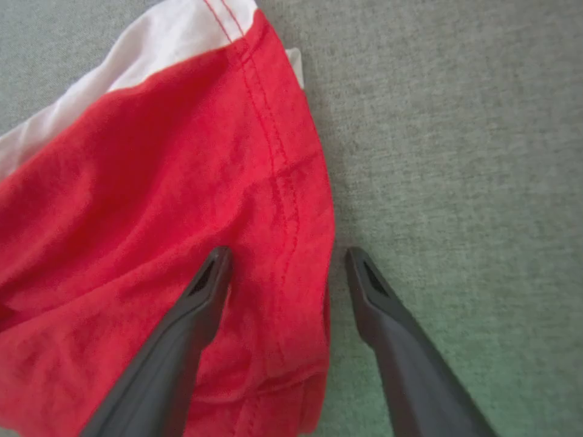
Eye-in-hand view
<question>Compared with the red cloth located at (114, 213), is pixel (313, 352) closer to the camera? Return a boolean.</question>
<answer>True</answer>
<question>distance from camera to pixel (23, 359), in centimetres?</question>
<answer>Close to 11.7 centimetres.</answer>
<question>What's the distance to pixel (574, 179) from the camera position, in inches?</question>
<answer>Pixel (574, 179) sits about 3.4 inches away.</answer>
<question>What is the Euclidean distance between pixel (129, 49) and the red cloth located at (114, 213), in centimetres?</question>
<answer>~6.4 centimetres</answer>
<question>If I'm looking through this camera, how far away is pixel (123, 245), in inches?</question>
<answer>Its depth is about 4.5 inches.</answer>
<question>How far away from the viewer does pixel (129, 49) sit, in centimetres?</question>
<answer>Roughly 11.3 centimetres from the viewpoint.</answer>
